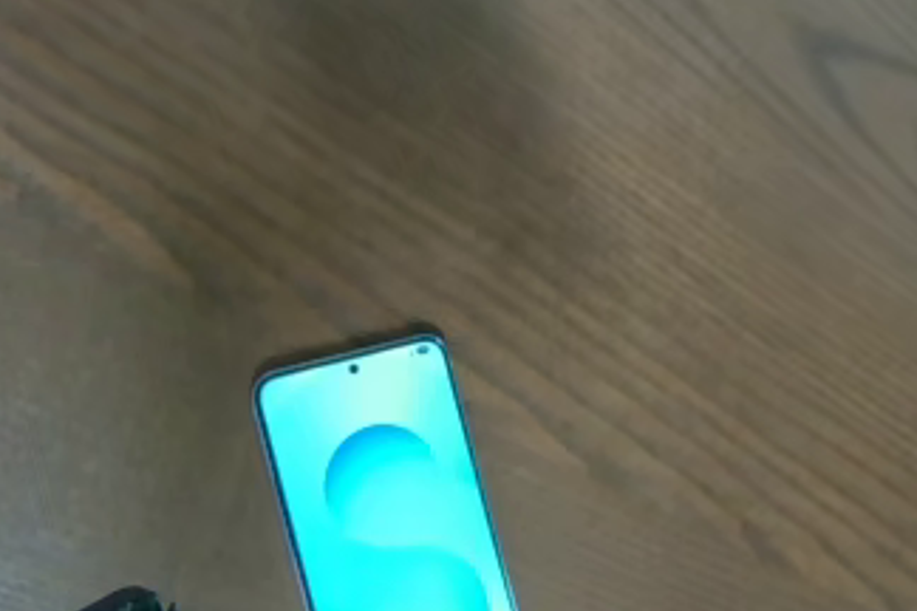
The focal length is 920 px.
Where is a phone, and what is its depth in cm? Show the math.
Position in the image: (360, 417)
Edges: (303, 590), (495, 541)
Apparent size = sqrt((495 - 303)^2 + (590 - 541)^2) = 198 px
Real size ≈ 6.8 cm
Distance = focal length * real size / apparent size = 920 * 6.8 / 198 = 31.6 cm
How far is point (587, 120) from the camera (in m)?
0.390
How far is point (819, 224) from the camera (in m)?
0.446
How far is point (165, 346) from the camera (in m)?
0.296
